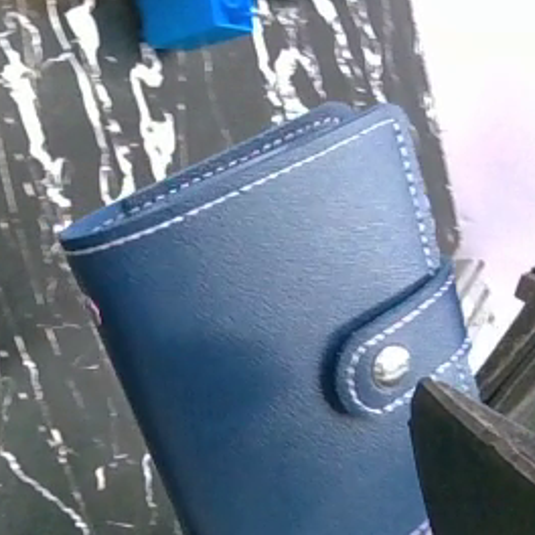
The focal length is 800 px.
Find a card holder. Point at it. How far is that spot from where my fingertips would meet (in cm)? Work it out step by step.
Where the fingertips would meet: pixel (204, 395), depth ≈ 14.9 cm
Card holder: pixel (266, 286), depth ≈ 15.7 cm
Ahead = object depth - fingertip depth = 15.7 - 14.9 = 0.8 cm
Right of the fingertips ≈ 1.2 cm
Down from the fingertips ≈ -2.0 cm
Distance = √(ahead² + right² + down²) = √(0.8² + 1.2² + (-2.0)²) = 2.5 cm
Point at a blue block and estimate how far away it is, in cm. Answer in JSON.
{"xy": [199, 7], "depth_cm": 33.2}
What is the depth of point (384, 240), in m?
0.166
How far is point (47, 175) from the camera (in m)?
0.300
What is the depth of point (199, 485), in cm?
16.4
